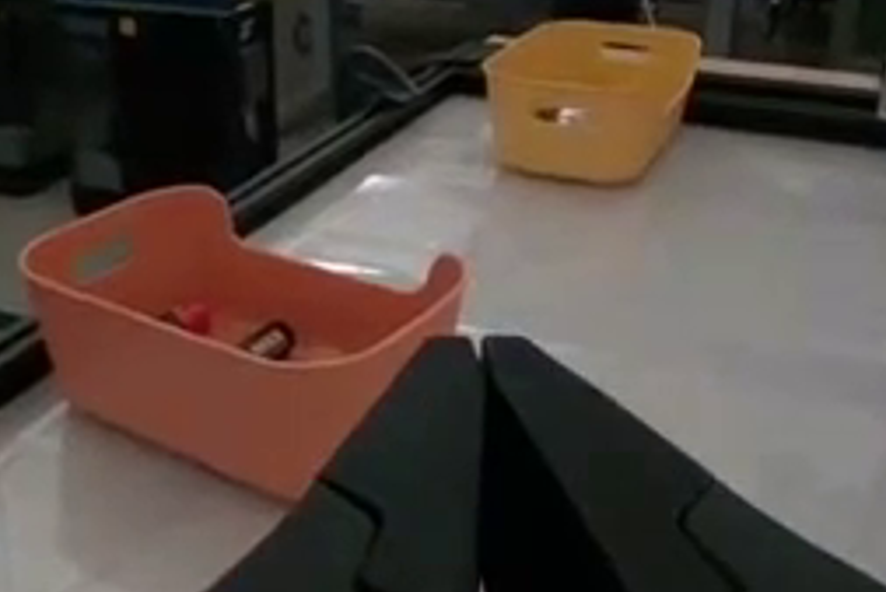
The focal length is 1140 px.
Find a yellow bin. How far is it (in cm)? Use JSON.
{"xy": [611, 57], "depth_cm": 75.1}
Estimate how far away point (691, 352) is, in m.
0.467
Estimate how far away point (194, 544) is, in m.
0.357
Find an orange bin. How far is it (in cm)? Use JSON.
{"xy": [250, 415], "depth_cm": 35.6}
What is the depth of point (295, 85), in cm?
365.1
